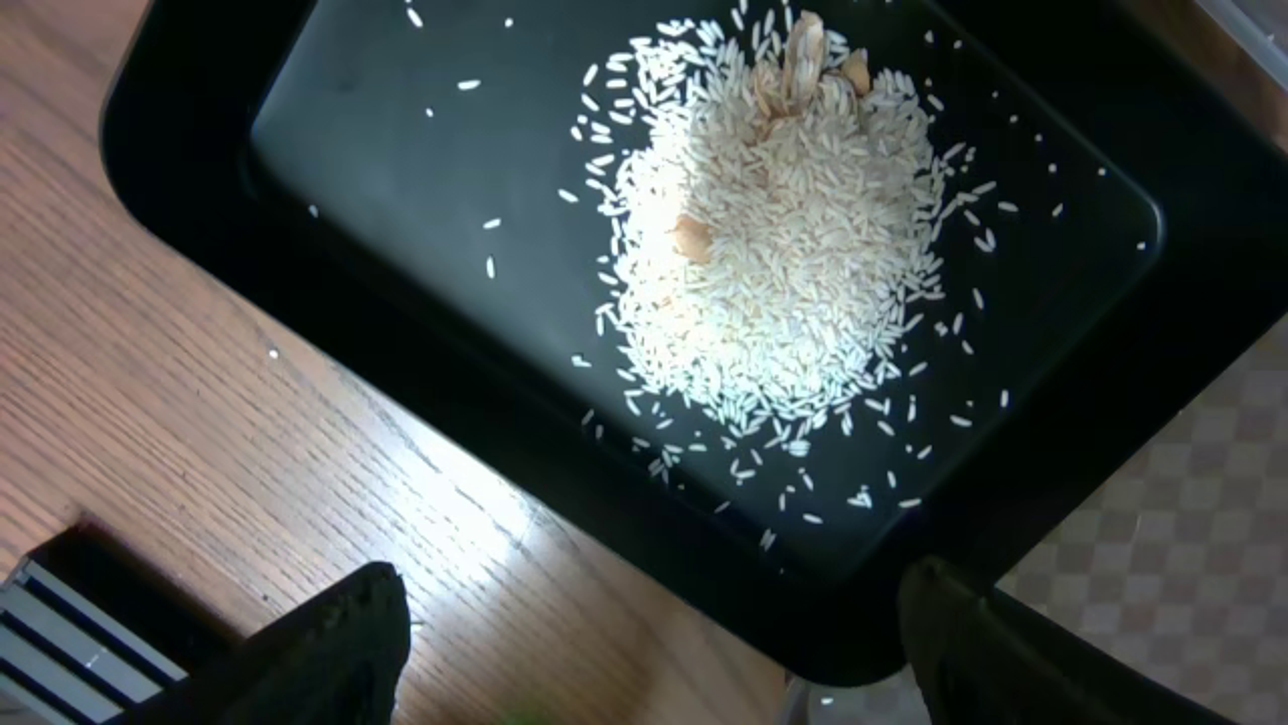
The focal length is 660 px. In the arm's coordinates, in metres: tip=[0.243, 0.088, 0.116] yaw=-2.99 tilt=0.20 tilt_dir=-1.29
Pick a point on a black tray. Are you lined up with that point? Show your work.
Black tray: pixel (1115, 323)
Where the gripper would land: (657, 370)
Offset right in the image: about 0.144 m
Offset up in the image: about 0.020 m
Image right, in the arm's axes = (cos(yaw), sin(yaw)) = (cos(-2.99), sin(-2.99)) = (-0.989, -0.151)
Image up, in the arm's axes = (-sin(yaw), cos(yaw)) = (0.151, -0.989)
Move = offset right * image right + offset up * image up = 0.144 * (-0.989, -0.151) + 0.020 * (0.151, -0.989) = (-0.139, -0.042) m
Target = tip + move = (0.243, 0.088) + (-0.139, -0.042) = (0.104, 0.046) m
Length of the move = sqrt((-0.139)^2 + (-0.042)^2) = 0.145 m
Lined up (within 0.02 m)? 0.145 >= 0.02, so no
